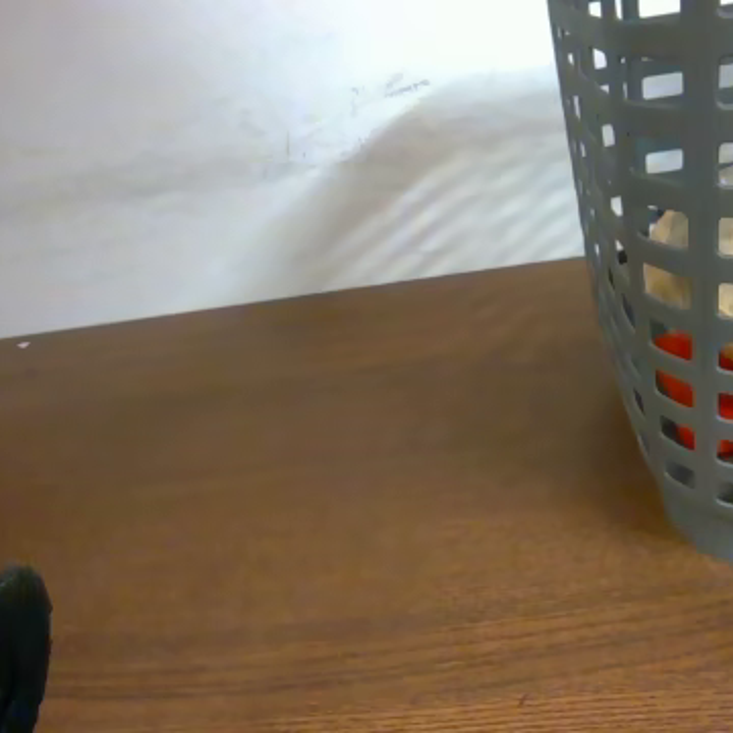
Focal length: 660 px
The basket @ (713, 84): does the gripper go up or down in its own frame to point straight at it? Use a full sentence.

In the gripper frame, the vertical direction toward the basket @ (713, 84) is up.

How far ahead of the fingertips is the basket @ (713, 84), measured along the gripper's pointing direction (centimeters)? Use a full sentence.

Depth-wise, along the approach, the basket @ (713, 84) lies in front of the fingers by 12.4 centimeters.

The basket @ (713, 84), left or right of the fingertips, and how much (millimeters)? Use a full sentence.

Compared with the fingertips, the basket @ (713, 84) sits off to the side by 75 millimeters right.

